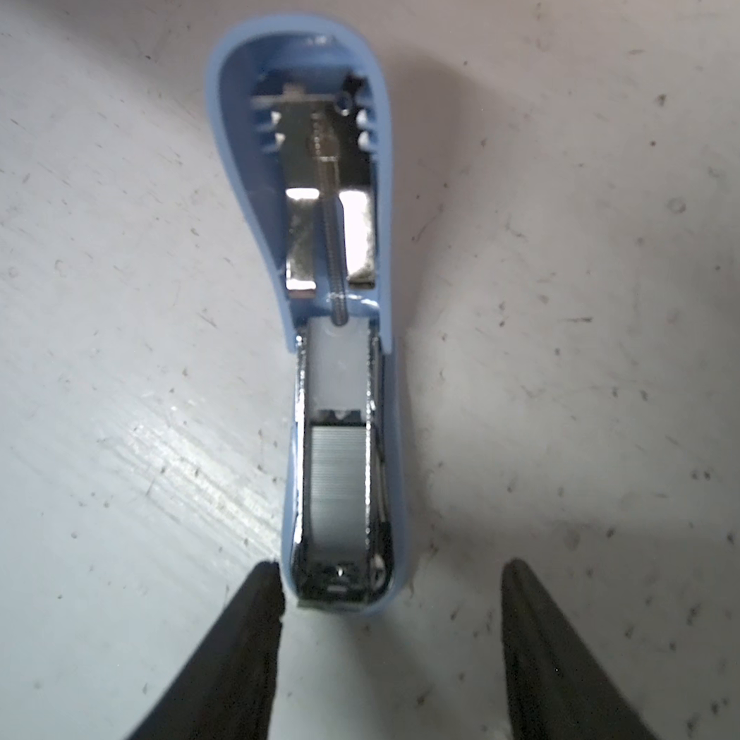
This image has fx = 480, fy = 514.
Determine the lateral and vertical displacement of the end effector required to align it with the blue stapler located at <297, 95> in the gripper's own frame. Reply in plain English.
To line the gripper up with the blue stapler located at <297, 95> in its own frame, it should move 0.01 m left and 0.08 m up.
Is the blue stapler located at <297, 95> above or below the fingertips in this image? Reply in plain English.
The blue stapler located at <297, 95> appears above the fingertips in the image.
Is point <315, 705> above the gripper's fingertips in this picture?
No.
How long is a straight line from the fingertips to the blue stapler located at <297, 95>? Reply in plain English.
Distance from the claw tips to the blue stapler located at <297, 95> is estimated at 0.09 m.
